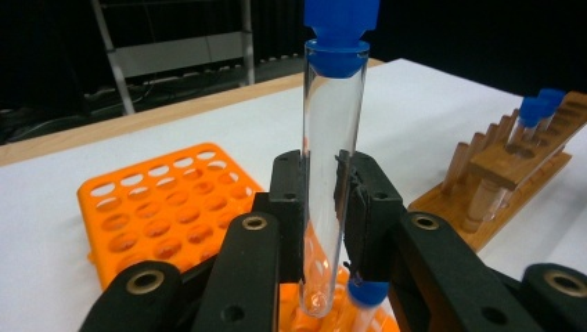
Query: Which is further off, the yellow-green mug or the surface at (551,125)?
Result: Yellow-green mug not visible.
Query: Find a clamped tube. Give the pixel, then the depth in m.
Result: (330,139), 0.068 metres
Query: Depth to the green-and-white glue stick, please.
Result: No green-and-white glue stick visible.
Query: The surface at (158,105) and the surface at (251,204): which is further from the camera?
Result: The surface at (158,105).
